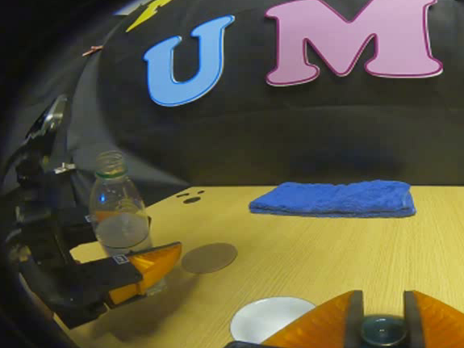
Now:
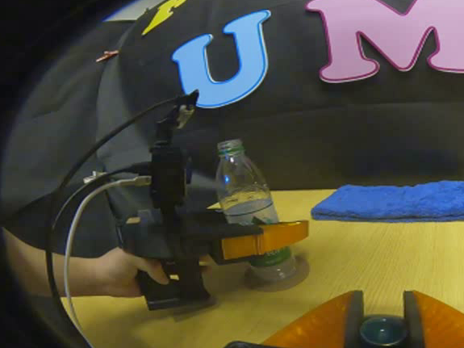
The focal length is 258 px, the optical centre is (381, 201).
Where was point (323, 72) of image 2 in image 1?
[270, 76]
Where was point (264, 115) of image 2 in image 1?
[216, 115]
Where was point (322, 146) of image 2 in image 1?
[265, 145]
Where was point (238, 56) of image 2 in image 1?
[199, 58]
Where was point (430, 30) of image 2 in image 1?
[371, 36]
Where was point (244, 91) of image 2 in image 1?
[200, 92]
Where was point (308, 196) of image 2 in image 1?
[250, 192]
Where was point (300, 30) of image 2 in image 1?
[256, 35]
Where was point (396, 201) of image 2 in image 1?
[327, 198]
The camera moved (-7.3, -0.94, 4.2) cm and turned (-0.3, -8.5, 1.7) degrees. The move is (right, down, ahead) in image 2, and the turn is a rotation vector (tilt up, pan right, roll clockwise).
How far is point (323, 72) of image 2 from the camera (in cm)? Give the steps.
Match in image 1: (270, 76)
Lens distortion: too large to triangulate
Depth ≈ 52.8 cm
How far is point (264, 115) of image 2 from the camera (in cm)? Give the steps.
Match in image 1: (216, 115)
Lens distortion: too large to triangulate
Depth ≈ 61.4 cm
